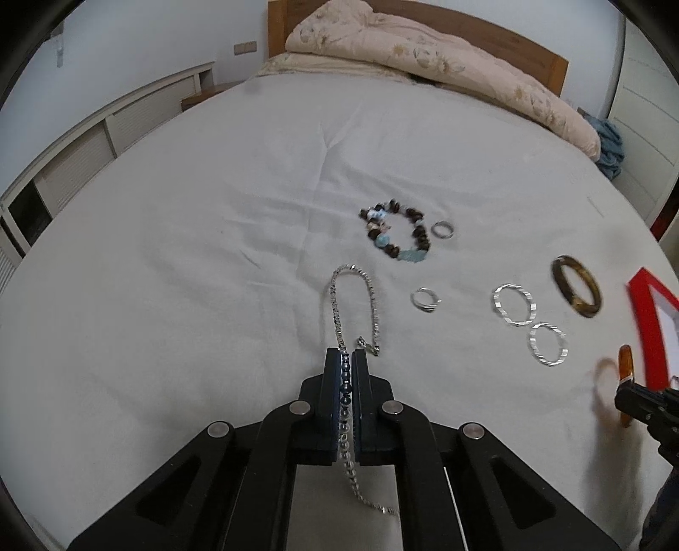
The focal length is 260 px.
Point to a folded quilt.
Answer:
(424, 54)

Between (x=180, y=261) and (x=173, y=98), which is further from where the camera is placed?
(x=173, y=98)

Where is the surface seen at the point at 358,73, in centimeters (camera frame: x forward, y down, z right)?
(83.7, -92.2, 5.8)

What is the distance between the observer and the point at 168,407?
11.6cm

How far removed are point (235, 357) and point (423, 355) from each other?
112 mm

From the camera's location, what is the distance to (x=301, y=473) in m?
0.10

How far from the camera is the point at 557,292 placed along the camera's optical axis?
18.6 centimetres

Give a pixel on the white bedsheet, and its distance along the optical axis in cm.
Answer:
(211, 255), 18.8 cm

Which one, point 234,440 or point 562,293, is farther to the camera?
point 562,293

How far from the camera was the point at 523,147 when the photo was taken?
45.8 centimetres

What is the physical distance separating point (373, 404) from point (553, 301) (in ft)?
0.67

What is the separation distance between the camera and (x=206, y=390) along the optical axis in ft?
0.41

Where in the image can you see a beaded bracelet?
(394, 231)

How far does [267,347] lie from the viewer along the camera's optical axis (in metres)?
0.15

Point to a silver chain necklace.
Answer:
[333,296]

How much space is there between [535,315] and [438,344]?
98 millimetres

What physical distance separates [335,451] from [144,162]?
52.2cm

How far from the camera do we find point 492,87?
73.1 centimetres

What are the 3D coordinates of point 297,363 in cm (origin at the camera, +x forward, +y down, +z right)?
(14.2, 4.2, -2.7)

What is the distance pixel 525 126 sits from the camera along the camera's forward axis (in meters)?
0.66

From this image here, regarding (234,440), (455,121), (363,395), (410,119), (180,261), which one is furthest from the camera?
(455,121)
